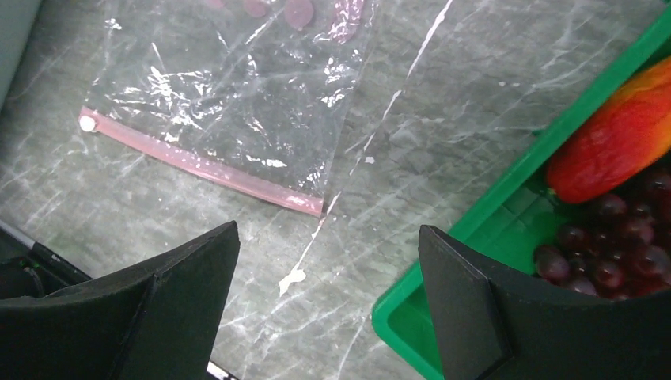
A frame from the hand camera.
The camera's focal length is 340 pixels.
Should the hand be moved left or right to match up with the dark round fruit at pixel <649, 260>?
Right
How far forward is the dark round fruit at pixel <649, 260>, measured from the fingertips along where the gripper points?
1.8 centimeters
